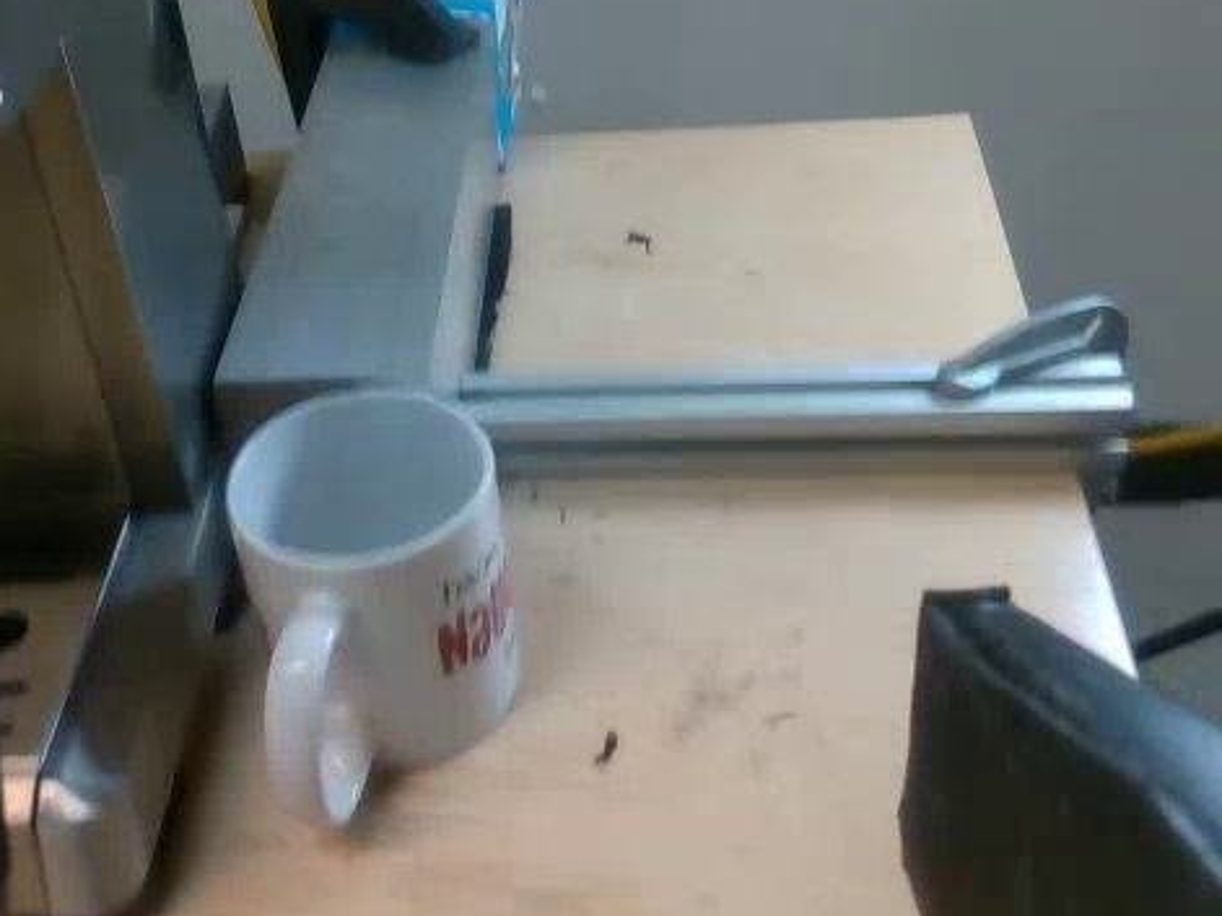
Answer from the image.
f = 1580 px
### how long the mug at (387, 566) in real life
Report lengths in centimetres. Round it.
12

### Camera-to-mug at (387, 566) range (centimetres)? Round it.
44

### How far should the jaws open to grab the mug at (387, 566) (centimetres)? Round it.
8

